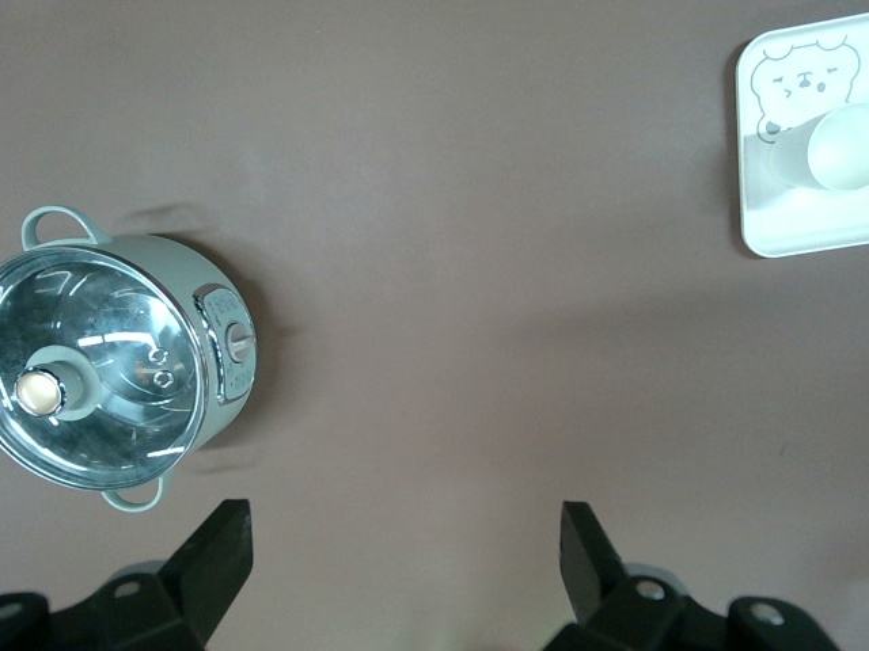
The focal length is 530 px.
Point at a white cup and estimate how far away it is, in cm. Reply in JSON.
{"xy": [822, 155], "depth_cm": 46.1}
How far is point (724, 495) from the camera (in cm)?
62.4
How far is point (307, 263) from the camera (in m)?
0.59
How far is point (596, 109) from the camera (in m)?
0.54
